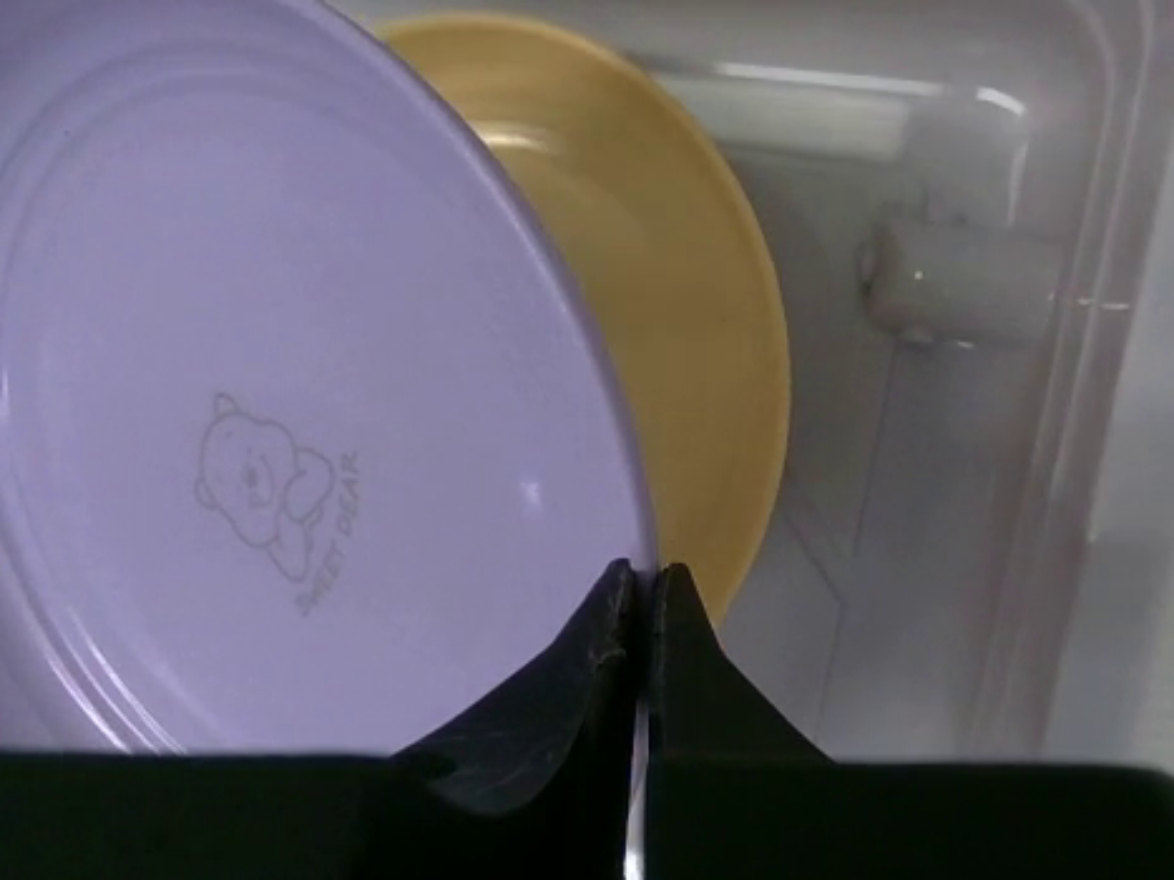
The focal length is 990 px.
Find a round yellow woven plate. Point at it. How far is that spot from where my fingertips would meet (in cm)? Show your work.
Where the fingertips would meet: pixel (649, 582), depth ~ 14.9 cm
Round yellow woven plate: pixel (647, 212), depth ~ 24.3 cm
Ahead = object depth - fingertip depth = 24.3 - 14.9 = 9.4 cm
Right of the fingertips ~ -0.4 cm
Down from the fingertips ~ -7.9 cm
Straight-line distance = sqrt(ahead**2 + right**2 + down**2) = sqrt(9.4**2 + (-0.4)**2 + (-7.9)**2) = 12.3 cm
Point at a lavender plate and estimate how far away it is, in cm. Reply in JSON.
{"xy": [250, 456], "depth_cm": 19.7}
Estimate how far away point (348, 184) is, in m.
0.167
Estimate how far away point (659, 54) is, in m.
0.293
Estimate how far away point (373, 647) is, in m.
0.194
